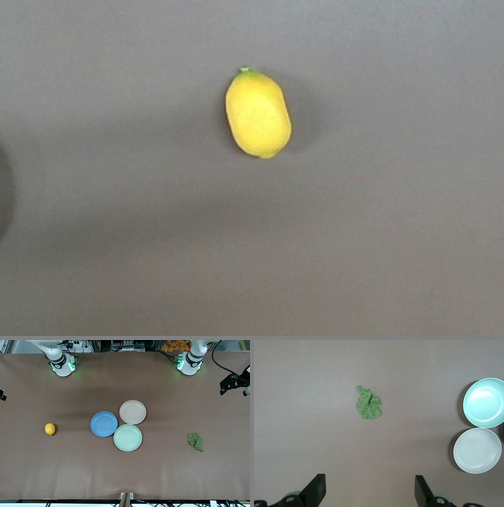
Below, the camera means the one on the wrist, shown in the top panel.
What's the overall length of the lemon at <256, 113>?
9.5 cm.
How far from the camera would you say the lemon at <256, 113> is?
55.1 cm.
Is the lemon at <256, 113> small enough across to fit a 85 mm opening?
Yep.
